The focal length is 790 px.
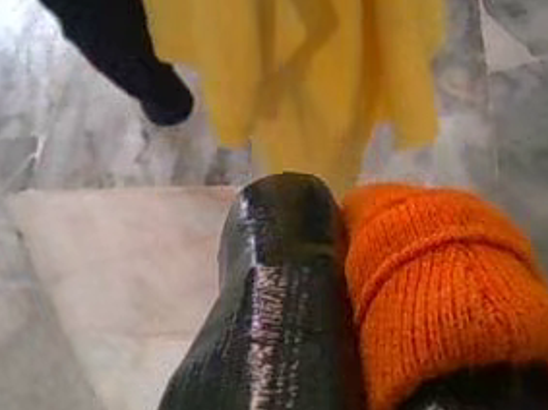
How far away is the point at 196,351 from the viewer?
0.223ft

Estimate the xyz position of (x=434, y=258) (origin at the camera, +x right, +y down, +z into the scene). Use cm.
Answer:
(1.3, 0.4, 6.6)

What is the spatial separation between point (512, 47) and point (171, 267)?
1.762 ft

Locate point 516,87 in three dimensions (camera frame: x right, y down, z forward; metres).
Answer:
(0.313, -0.152, 1.009)

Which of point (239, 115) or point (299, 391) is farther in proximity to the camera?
point (239, 115)

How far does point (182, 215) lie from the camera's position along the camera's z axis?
0.995 m

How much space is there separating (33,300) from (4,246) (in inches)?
3.86

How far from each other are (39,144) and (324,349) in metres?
1.103

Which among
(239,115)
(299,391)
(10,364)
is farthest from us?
(10,364)

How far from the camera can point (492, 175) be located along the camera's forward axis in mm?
944

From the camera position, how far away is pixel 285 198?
7.5cm

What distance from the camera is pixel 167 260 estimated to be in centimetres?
96.3

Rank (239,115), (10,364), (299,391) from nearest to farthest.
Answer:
(299,391)
(239,115)
(10,364)

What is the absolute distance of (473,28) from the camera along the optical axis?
1.080m

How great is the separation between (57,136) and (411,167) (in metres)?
0.497

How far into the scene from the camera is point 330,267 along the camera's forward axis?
0.225 ft

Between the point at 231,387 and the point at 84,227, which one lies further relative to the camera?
the point at 84,227

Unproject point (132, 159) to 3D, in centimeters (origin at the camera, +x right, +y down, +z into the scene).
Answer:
(-19.0, -6.2, 106.3)

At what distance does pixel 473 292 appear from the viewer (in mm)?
62

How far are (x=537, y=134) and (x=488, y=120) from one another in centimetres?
6.2

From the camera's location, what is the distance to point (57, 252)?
99.8 centimetres

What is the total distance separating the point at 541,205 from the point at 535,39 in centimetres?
26.7
